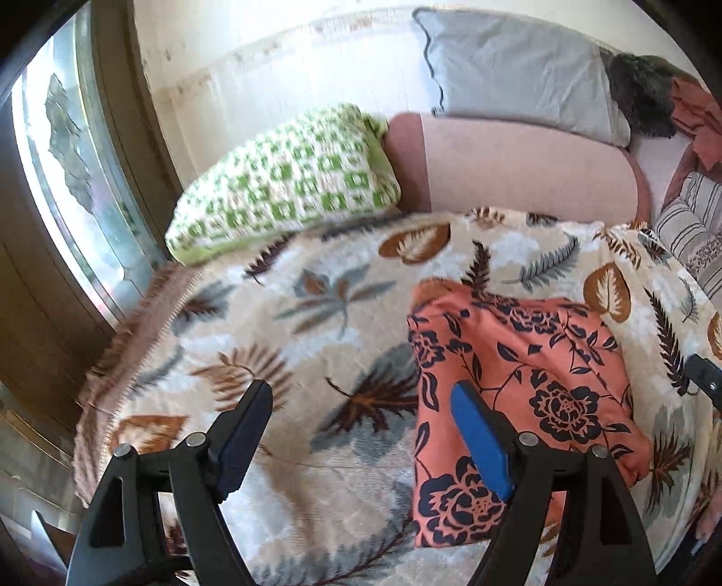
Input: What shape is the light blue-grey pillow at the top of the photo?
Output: It is roughly rectangular.
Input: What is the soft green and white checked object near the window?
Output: A pillow or cushion
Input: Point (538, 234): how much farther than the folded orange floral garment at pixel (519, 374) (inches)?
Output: about 9.3 inches
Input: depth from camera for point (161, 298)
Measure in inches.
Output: about 19.1 inches
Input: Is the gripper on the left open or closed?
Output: It is open, with its two fingers spread apart.
